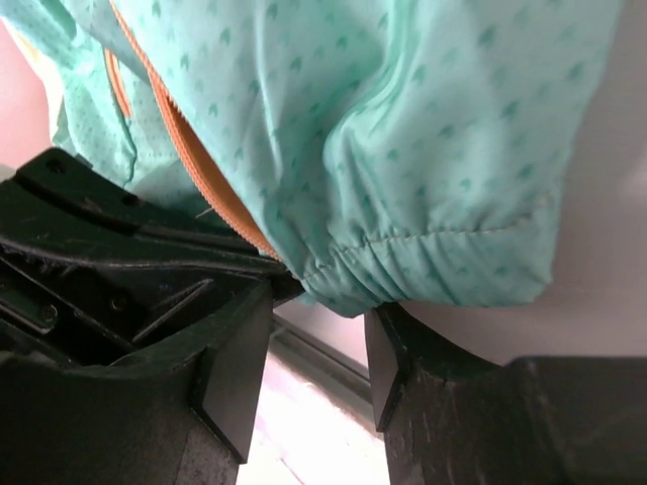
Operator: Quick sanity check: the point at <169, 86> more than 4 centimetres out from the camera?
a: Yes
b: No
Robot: a: Yes
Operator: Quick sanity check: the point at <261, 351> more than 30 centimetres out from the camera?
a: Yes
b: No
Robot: b: No
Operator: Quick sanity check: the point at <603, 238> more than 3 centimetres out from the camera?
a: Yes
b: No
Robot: a: Yes
